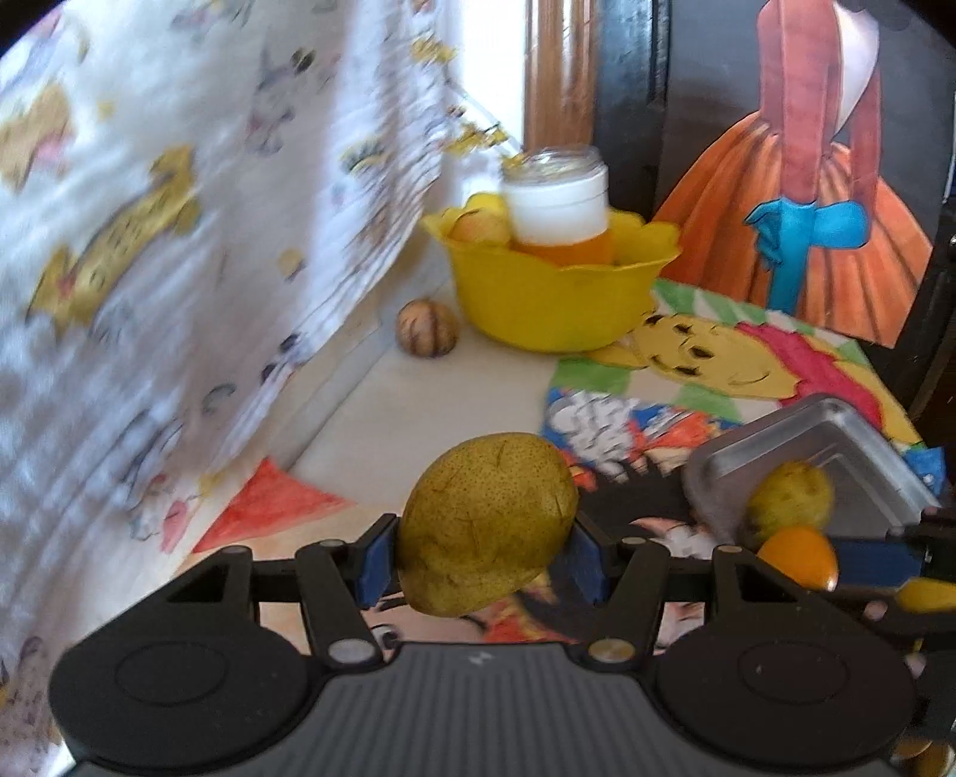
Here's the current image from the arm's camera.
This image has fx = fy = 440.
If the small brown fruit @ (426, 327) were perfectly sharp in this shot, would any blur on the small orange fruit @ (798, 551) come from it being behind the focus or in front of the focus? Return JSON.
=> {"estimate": "in front of the focus"}
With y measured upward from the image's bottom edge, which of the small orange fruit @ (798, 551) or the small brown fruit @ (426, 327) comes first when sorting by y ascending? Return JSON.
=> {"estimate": "the small orange fruit"}
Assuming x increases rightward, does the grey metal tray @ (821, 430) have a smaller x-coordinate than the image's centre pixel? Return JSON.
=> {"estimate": "no"}
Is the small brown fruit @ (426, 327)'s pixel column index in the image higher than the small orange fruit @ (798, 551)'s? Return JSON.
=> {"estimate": "no"}
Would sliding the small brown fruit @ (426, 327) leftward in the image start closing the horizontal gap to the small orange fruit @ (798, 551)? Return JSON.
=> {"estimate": "no"}
